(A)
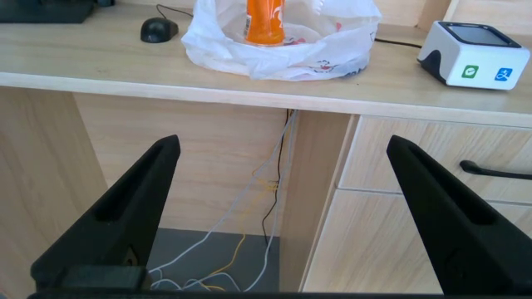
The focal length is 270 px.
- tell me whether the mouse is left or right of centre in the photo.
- Left.
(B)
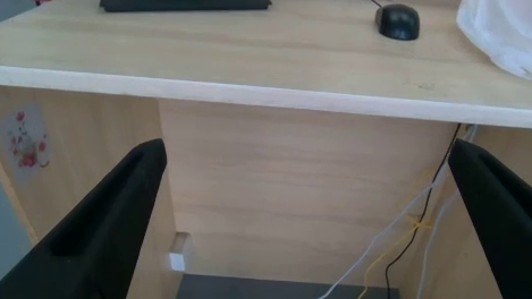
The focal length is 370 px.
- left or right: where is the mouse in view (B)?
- Right.
